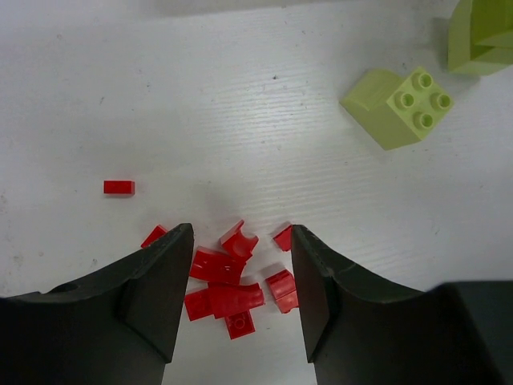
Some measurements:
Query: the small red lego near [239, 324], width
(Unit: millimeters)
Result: Maybe 15 mm.
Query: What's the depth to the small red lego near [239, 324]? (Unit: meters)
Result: The depth is 0.192 m.
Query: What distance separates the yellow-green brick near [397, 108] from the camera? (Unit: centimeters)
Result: I'd estimate 17.6 cm.
